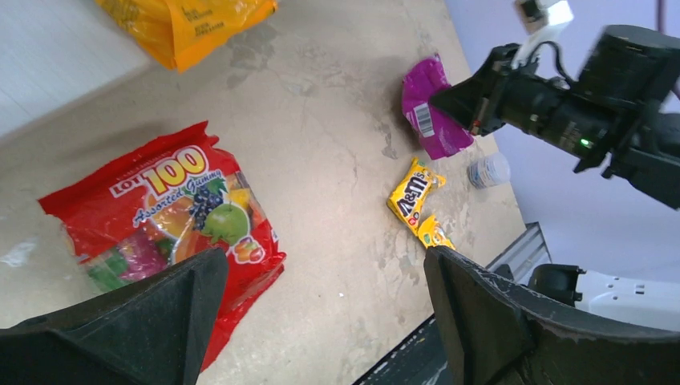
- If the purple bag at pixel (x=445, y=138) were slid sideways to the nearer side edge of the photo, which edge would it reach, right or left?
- right
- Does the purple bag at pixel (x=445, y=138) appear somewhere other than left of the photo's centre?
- yes
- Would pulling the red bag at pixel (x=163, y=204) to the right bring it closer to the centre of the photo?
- yes
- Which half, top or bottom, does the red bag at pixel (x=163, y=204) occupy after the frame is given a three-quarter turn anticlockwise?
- top
